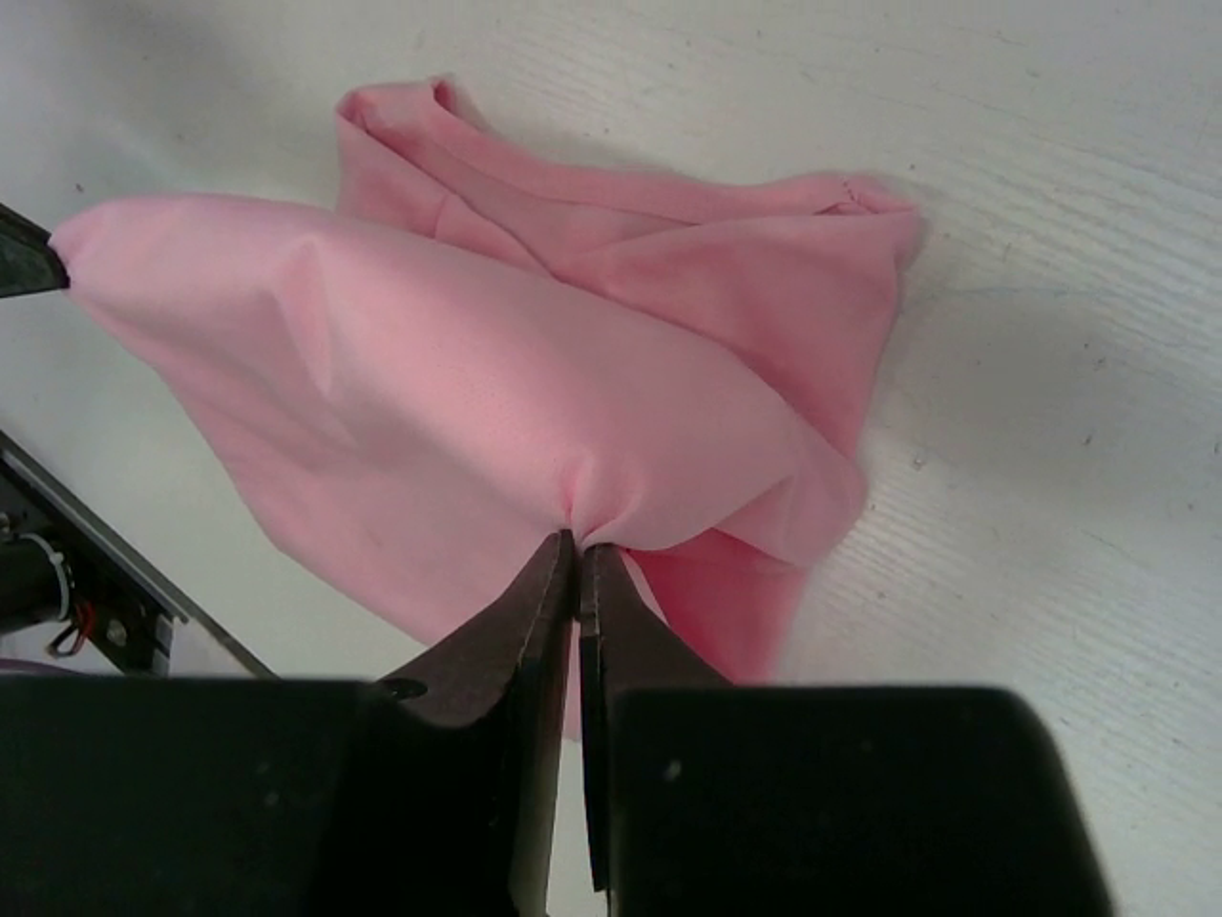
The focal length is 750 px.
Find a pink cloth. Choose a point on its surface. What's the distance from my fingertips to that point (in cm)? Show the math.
Where the fingertips would meet: at (579, 553), depth ≈ 14.9 cm
Pink cloth: at (520, 348), depth ≈ 16.8 cm
Ahead = object depth - fingertip depth = 16.8 - 14.9 = 1.9 cm
Right of the fingertips ≈ -1.4 cm
Down from the fingertips ≈ -4.4 cm
Total distance = √(ahead² + right² + down²) = √(1.9² + (-1.4)² + (-4.4)²) = 5.0 cm
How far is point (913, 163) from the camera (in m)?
0.228
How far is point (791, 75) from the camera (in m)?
0.240
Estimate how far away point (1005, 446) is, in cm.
23.1
